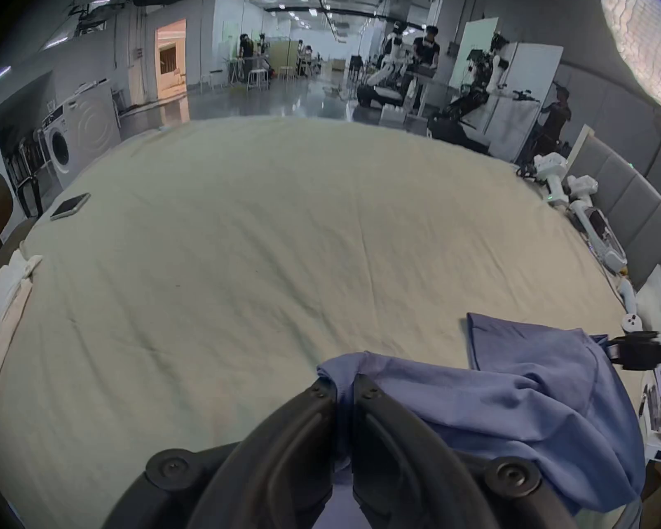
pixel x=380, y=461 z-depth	0.059m
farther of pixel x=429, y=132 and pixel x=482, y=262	Pixel x=429, y=132
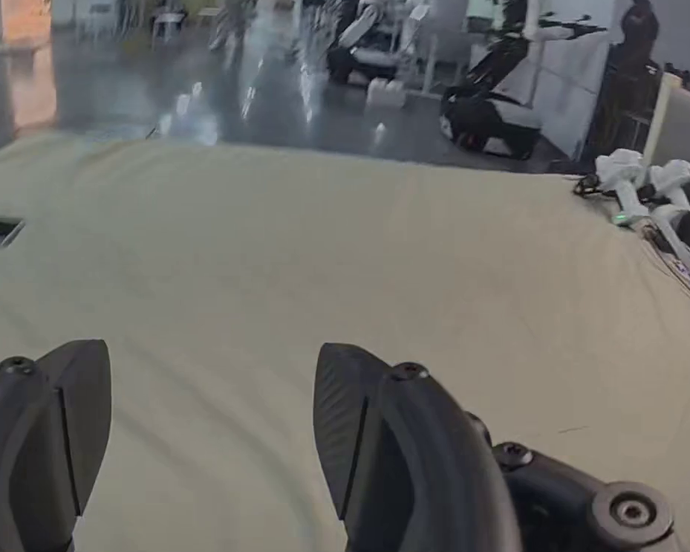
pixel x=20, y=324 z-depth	0.428m
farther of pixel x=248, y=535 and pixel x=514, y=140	Pixel x=514, y=140
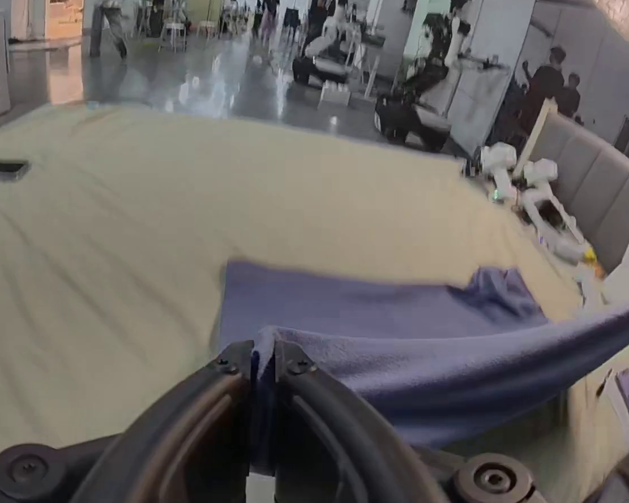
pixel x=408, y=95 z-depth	2.586m
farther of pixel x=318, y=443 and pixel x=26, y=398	Pixel x=26, y=398
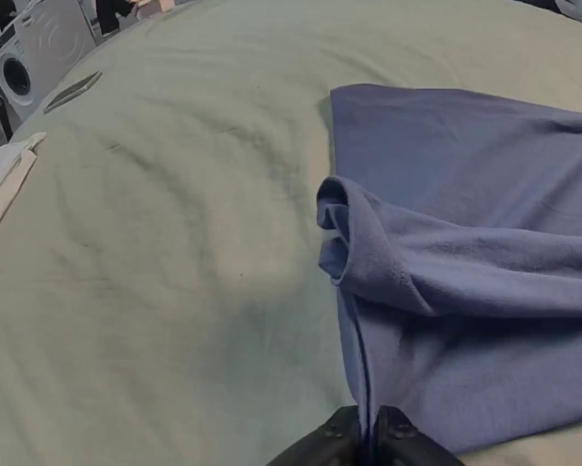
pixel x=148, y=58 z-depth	0.481m
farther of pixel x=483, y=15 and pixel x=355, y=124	Pixel x=483, y=15
